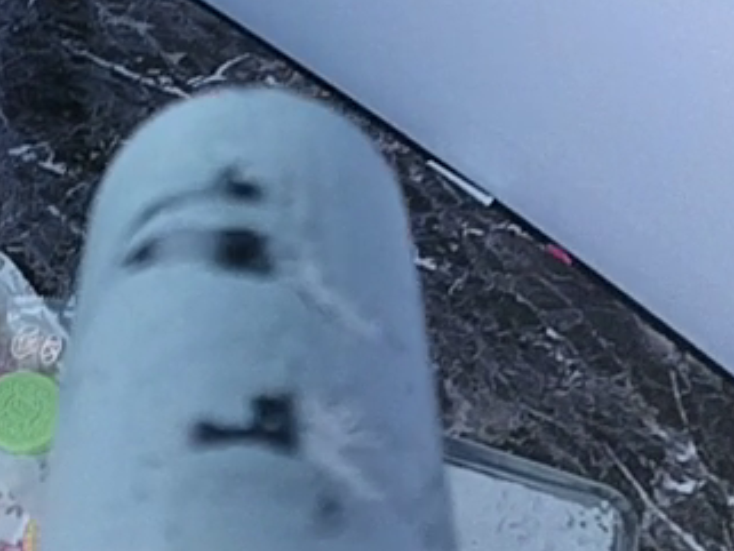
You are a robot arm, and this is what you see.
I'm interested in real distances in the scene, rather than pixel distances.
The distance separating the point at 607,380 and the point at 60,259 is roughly 13.5 inches.
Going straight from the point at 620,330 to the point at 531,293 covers 2.7 inches.
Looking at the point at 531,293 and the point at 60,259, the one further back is the point at 531,293.
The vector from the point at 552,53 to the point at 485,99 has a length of 2.7 inches.
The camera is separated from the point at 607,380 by 19.0 inches.
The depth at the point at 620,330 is 20.3 inches.
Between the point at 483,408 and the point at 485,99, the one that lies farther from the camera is the point at 485,99.
